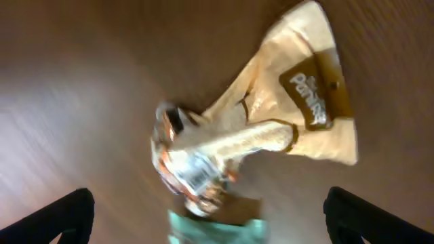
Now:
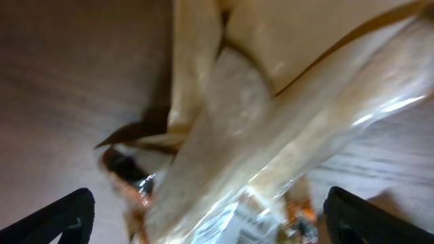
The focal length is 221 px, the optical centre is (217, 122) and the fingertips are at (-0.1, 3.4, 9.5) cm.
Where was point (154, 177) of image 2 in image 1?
[184, 130]
